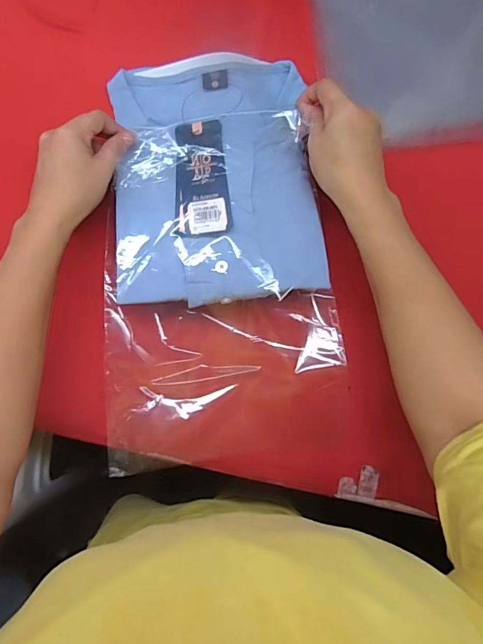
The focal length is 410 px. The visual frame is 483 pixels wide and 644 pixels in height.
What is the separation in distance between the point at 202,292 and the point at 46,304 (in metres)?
0.14

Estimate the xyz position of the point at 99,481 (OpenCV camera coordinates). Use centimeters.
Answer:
(-25.0, 27.3, 72.9)

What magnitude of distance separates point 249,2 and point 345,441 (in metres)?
0.49

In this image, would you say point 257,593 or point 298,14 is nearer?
point 257,593

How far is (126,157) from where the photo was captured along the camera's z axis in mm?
387

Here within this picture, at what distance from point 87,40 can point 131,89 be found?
0.08m

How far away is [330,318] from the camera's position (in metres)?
0.39

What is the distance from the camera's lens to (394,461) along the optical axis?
0.45 m

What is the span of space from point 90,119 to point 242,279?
7.95 inches

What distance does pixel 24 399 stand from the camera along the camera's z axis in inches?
12.40

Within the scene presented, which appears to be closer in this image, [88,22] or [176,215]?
[176,215]

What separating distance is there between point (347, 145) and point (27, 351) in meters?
0.31

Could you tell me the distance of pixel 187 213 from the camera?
375 mm

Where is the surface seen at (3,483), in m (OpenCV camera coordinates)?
(-0.173, 0.115, 0.298)

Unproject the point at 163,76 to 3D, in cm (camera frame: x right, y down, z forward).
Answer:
(-8.3, -25.9, 40.5)

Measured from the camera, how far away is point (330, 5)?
43.8cm

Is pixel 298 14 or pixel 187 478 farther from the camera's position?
pixel 187 478

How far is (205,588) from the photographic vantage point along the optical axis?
0.23 meters

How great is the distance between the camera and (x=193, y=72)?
1.310 feet

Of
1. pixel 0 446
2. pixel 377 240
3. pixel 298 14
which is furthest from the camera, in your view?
pixel 298 14

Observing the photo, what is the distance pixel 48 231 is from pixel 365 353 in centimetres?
32.7

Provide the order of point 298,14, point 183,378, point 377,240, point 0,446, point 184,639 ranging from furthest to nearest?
point 298,14
point 183,378
point 377,240
point 0,446
point 184,639

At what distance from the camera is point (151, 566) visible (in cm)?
24.6
